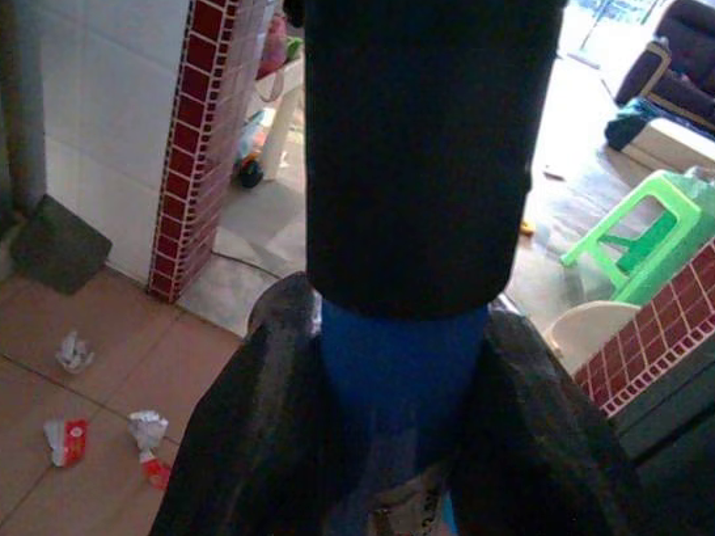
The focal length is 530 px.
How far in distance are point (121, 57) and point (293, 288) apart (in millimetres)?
910

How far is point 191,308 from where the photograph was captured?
42.85 inches

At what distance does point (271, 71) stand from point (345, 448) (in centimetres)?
115.7

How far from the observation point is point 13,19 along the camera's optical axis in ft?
2.79

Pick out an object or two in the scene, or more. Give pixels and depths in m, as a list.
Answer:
- blue handle [396,399]: 0.065 m

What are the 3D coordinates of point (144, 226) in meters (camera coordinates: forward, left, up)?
(1.008, 0.410, 0.080)

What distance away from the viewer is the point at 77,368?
35.63 inches

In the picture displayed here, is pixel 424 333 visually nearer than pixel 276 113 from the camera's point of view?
Yes

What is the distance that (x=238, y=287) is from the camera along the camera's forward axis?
1.18m

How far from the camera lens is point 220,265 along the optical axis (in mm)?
1208

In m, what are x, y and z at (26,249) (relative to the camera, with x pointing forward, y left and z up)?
(0.993, 0.635, 0.035)

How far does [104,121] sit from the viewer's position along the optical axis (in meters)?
0.91

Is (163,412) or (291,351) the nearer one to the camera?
(291,351)

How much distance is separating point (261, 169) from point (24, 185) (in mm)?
606

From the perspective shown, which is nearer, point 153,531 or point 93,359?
point 153,531

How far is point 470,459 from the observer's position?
0.237ft

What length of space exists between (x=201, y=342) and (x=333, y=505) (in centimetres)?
100.9

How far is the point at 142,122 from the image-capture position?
888mm
